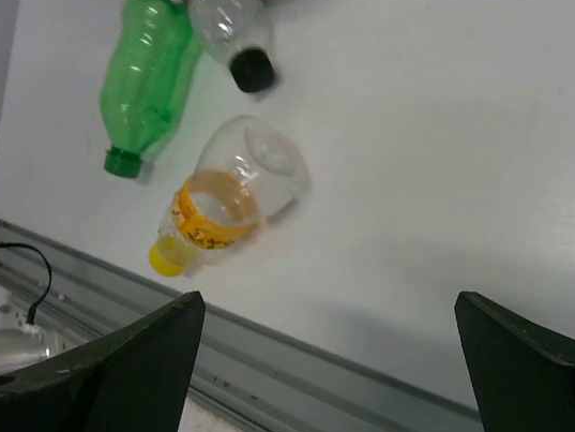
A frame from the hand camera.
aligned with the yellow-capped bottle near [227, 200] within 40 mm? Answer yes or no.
no

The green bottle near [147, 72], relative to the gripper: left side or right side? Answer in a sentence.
Relative to the end effector, the green bottle near [147, 72] falls on the left.

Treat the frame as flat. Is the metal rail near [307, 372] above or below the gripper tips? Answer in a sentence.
In the frame, the metal rail near [307, 372] is below the gripper tips.

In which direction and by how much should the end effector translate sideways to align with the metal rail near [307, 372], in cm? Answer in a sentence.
The off-center distance of the metal rail near [307, 372] from the gripper centerline is 1.6 cm to the left.

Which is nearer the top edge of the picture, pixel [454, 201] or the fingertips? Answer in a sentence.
Pixel [454, 201] is closer to the top edge than the fingertips.

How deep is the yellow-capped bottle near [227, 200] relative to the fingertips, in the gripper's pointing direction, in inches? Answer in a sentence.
Projected onto the approach axis, the distance from the fingertips to the yellow-capped bottle near [227, 200] comes to 4.9 in.

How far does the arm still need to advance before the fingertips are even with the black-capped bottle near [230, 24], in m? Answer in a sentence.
Along where the gripper points, the separation between its tips and the black-capped bottle near [230, 24] is 0.232 m.

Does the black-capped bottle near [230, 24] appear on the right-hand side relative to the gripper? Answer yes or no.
no

